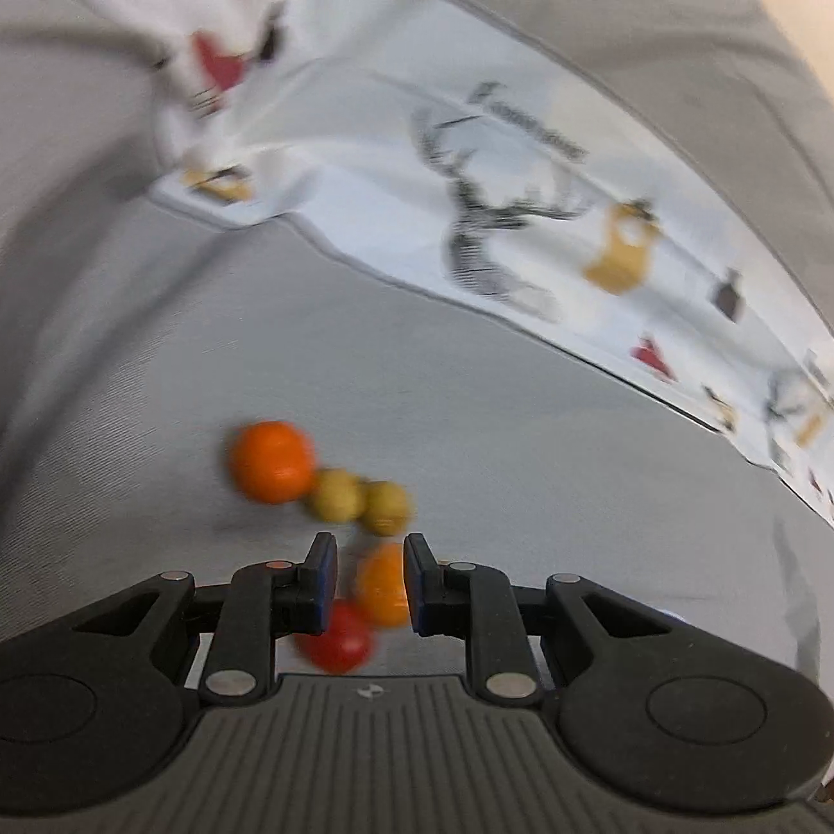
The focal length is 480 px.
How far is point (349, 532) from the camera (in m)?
0.238
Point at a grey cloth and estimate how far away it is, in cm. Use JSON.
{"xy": [71, 342], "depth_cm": 21.2}
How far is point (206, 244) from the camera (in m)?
0.271
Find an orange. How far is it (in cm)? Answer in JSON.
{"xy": [271, 455], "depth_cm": 21.1}
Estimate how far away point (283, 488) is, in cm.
21.4
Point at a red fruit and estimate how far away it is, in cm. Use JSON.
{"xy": [342, 646], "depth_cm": 18.7}
